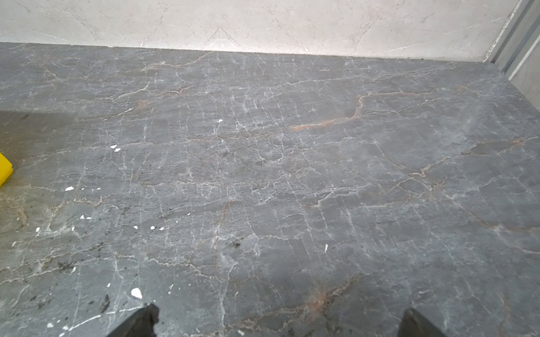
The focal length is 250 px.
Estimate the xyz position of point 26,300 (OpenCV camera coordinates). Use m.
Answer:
(-0.157, 0.080, 0.166)

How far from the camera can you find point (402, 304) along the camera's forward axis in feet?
0.51

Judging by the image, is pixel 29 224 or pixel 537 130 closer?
pixel 29 224

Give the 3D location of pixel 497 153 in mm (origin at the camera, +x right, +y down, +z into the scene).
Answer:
(230, -14, 242)

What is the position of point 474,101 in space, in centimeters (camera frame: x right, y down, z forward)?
(25.4, -7.7, 30.0)

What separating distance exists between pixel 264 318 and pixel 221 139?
0.17 metres

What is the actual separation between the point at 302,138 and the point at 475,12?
1.103 feet

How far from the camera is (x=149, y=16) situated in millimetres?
398

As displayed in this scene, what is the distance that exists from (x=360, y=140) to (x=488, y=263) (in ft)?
0.46

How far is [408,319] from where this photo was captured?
84 millimetres

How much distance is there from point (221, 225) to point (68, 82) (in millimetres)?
302

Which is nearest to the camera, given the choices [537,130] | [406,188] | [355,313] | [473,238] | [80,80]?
[355,313]

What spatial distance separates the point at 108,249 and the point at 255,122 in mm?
172

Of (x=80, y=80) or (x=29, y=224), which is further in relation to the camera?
(x=80, y=80)

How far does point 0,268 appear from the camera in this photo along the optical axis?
0.590ft

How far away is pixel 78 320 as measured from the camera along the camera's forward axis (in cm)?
15.7

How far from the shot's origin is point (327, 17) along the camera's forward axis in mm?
379

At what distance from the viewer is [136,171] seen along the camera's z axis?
0.777 ft

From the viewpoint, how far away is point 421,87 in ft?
1.06

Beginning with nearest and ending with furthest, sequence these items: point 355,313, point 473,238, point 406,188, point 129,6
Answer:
point 355,313 < point 473,238 < point 406,188 < point 129,6

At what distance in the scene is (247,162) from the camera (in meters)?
0.24

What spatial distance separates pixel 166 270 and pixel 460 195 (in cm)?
24.6
